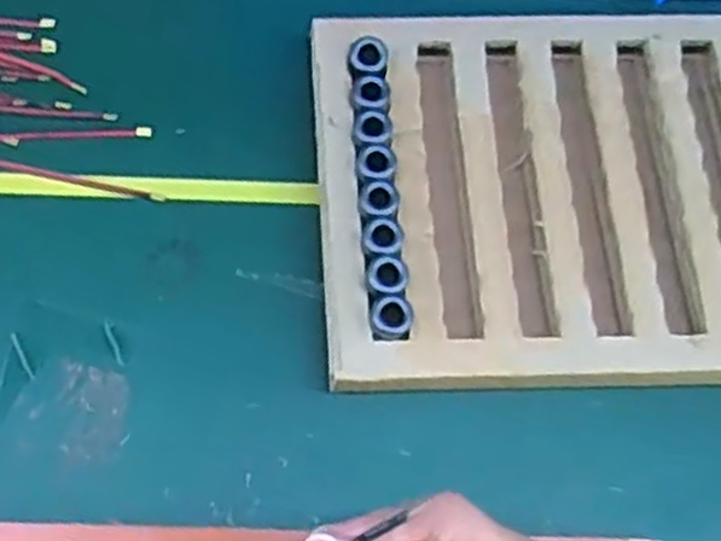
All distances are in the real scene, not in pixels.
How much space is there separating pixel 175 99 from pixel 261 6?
0.068 meters

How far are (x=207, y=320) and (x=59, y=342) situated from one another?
6.4cm

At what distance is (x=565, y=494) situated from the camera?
1.327 ft

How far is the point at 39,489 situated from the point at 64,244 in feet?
0.353

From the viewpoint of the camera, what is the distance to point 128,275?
0.418 m

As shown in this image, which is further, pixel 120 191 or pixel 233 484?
pixel 120 191

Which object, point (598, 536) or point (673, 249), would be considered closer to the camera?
point (598, 536)

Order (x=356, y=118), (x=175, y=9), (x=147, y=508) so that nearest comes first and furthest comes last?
(x=147, y=508) → (x=356, y=118) → (x=175, y=9)

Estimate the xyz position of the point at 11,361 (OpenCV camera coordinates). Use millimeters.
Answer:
(-148, 39, 398)

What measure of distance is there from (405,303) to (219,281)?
0.087 metres

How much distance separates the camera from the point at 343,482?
0.398 m

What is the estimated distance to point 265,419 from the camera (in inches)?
15.86

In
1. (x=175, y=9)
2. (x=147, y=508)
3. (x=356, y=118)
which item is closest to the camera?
(x=147, y=508)

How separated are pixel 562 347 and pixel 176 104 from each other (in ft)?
0.687

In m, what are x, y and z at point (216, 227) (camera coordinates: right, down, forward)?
(-0.065, -0.019, 0.430)

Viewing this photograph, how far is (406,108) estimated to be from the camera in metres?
0.438

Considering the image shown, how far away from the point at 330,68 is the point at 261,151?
5.0cm

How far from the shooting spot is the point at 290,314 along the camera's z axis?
0.420m

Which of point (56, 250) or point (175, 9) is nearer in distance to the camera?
point (56, 250)

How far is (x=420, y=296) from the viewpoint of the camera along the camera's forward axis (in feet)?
1.334

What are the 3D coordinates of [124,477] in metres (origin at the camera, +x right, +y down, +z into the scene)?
(-0.096, 0.085, 0.387)

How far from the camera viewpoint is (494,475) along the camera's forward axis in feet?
1.317

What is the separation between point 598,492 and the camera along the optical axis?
0.408 metres
